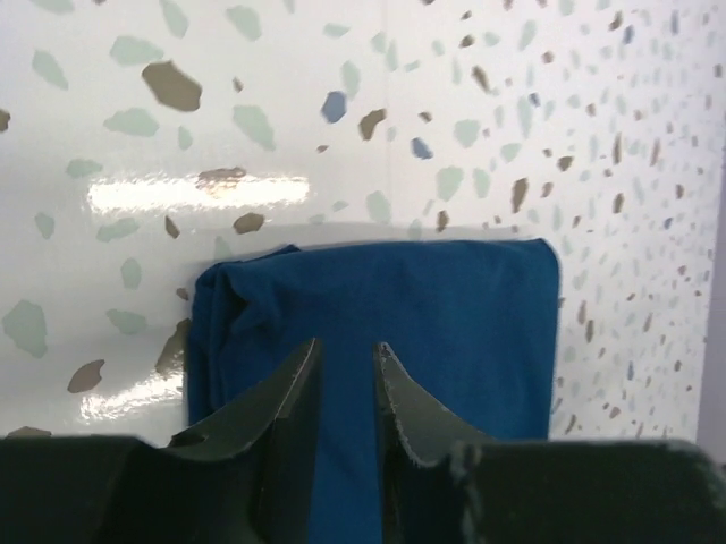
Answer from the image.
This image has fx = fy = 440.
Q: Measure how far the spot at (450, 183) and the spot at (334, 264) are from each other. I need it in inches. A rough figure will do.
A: ~4 in
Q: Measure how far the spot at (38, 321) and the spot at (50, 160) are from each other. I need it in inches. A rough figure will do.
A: ~2 in
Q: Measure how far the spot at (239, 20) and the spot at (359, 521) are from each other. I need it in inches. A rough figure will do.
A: ~10 in
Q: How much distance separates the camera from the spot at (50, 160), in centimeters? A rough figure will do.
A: ~15 cm
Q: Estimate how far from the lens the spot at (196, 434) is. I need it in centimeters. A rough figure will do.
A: ~7 cm
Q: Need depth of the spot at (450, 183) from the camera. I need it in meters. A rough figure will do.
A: ~0.26 m
